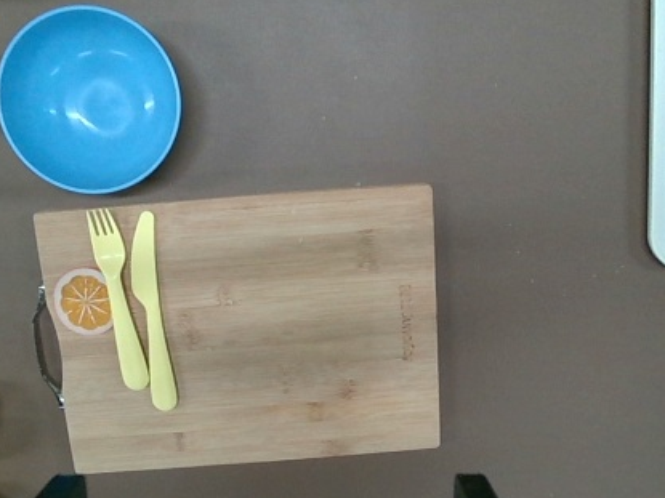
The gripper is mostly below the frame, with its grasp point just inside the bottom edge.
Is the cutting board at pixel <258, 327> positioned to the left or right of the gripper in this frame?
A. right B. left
B.
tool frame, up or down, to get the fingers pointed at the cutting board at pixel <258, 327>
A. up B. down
B.
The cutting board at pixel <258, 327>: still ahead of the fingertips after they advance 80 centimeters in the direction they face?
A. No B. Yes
A.
